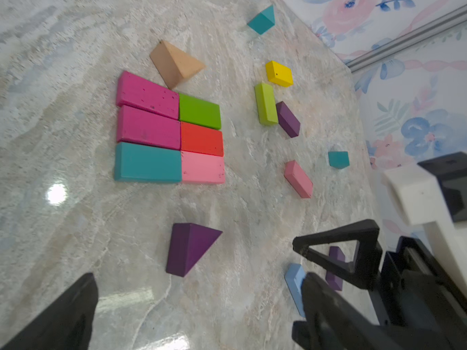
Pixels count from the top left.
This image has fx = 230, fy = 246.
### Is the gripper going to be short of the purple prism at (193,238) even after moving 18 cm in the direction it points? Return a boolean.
false

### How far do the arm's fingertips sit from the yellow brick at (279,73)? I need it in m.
0.377 m

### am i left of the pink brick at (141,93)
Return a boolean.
false

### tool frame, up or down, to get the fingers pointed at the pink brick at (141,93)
up

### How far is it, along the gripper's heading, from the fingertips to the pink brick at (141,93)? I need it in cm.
15.1 cm

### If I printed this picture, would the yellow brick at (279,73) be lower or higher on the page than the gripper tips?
higher

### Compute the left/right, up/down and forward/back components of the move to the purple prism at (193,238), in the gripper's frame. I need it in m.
left 0.007 m, down 0.066 m, forward 0.085 m

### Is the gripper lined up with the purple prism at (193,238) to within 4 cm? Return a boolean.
false

